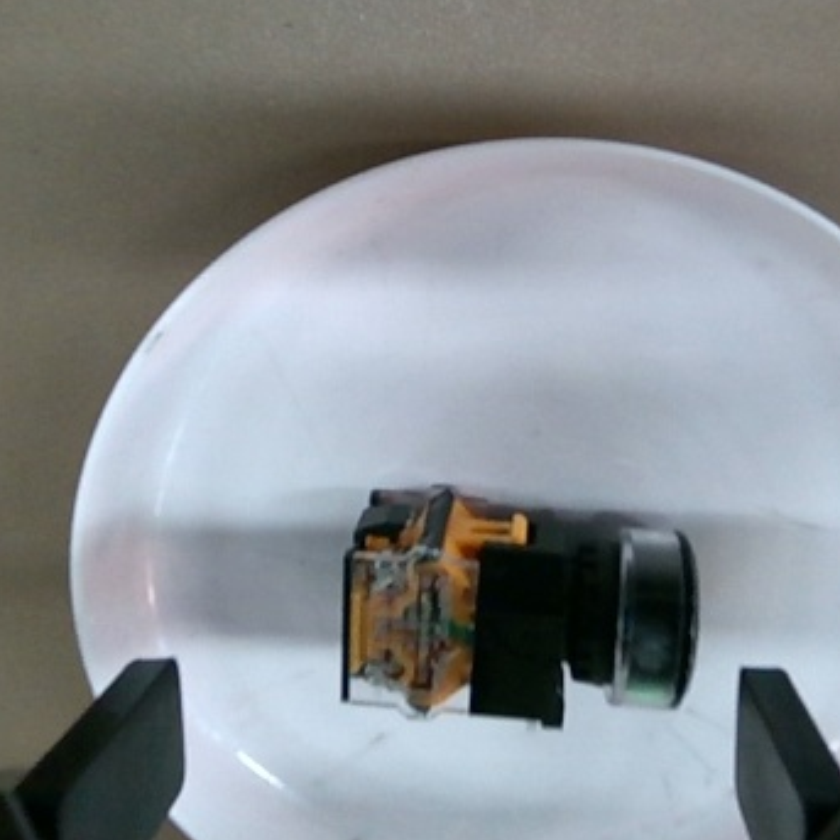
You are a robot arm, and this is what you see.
Input: Check the distance from my fingertips to the round pink plate located at (552, 317). (in centimetres) No need to be exact. Leave out the unit.
Output: 7
Input: How far is it from the fingertips to the orange switch located at (510, 608), in centimetres? No need to be exact. Leave out the unit.
Output: 2
